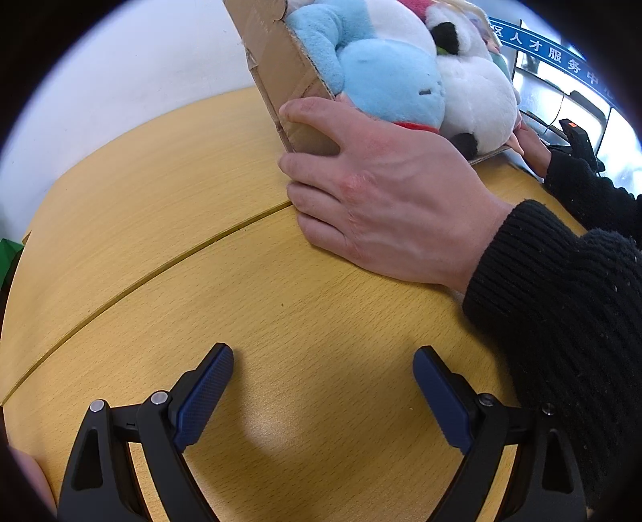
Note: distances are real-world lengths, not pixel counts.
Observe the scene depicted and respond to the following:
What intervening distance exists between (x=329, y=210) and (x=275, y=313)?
0.222 feet

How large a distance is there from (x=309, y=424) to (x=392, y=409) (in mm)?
42

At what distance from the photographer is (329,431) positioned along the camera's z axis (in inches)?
4.06

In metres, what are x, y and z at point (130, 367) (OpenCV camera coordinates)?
(-0.124, 0.058, 0.114)

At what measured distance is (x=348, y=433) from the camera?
0.103 metres

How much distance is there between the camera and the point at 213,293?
0.148 metres

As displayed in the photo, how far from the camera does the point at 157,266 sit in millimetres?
162

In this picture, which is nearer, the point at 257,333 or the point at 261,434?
the point at 261,434

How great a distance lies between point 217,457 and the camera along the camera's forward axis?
91 mm

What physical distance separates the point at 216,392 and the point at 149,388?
0.205 ft

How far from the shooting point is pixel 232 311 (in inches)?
5.54

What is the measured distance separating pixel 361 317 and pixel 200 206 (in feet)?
0.566

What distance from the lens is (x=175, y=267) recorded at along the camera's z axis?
0.161 meters

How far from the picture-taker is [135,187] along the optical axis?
0.237 meters

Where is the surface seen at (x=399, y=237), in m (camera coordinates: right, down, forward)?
(0.040, -0.021, 0.124)

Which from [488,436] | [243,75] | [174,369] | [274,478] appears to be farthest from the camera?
[243,75]

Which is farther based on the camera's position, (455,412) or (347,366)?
(347,366)
